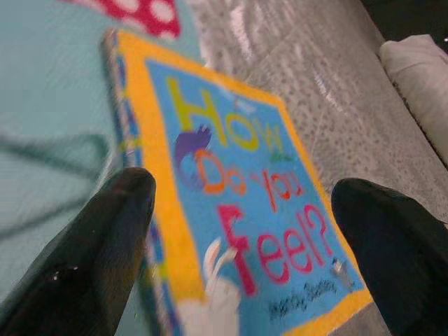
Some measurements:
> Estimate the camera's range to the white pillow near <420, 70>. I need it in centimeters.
It's 79.9 centimeters away.
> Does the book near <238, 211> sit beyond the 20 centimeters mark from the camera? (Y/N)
N
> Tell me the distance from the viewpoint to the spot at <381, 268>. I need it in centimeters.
The spot at <381, 268> sits about 7.8 centimeters away.
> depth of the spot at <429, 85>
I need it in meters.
0.785 meters, roughly.
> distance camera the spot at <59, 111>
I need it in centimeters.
Somewhere near 10.7 centimeters.
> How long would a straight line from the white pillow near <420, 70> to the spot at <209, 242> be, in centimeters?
Estimated: 92.3 centimeters.
